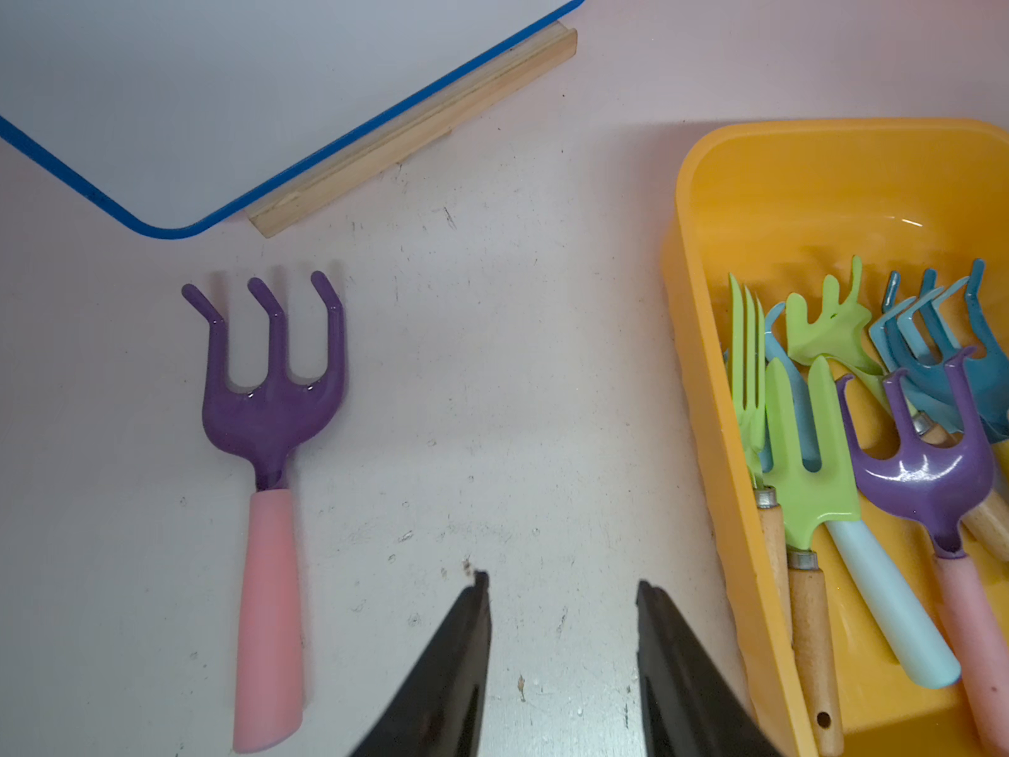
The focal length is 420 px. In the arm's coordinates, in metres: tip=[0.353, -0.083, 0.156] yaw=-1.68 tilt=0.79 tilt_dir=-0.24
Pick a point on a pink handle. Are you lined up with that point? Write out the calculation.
Pink handle: pixel (270, 684)
Going straight down, the gripper lands at: (525, 557)
Error right in the image ≈ -0.113 m
Error up in the image ≈ -0.047 m
Image right, in the arm's axes = (cos(yaw), sin(yaw)) = (cos(-1.68), sin(-1.68)) = (-0.109, -0.994)
Image up, in the arm's axes = (-sin(yaw), cos(yaw)) = (0.994, -0.109)
Move = error right × image right + error up × image up = -0.113 × (-0.109, -0.994) + (-0.047) × (0.994, -0.109) = (-0.034, 0.117) m
Goal = tip + move = (0.353, -0.083) + (-0.034, 0.117) = (0.319, 0.034) m
Distance to move = √((-0.034)² + 0.117²) = 0.122 m
Lined up (within 0.02 m)? 0.122 ≥ 0.02, so no
